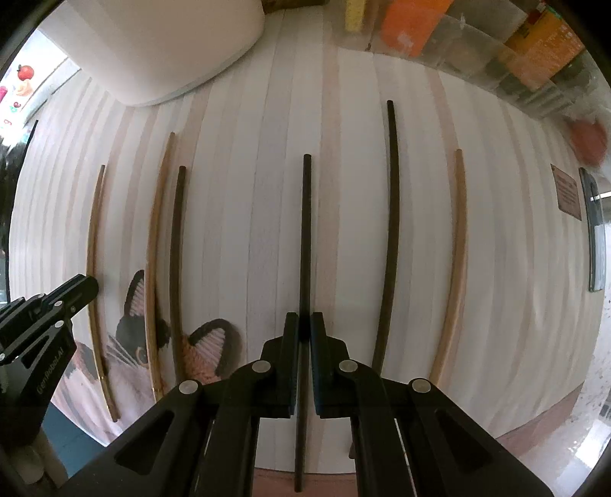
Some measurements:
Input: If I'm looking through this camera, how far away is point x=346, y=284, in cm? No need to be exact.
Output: Roughly 11 centimetres
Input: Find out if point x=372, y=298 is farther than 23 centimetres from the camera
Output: No
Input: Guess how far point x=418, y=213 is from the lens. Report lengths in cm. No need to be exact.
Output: Roughly 11 centimetres
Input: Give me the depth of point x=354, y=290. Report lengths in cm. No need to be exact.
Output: Roughly 11 centimetres
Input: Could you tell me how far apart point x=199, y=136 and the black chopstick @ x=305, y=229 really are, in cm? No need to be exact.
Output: Roughly 8 centimetres
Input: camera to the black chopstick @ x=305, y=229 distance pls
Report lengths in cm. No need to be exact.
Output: Roughly 11 centimetres
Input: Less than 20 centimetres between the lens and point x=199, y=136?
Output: Yes
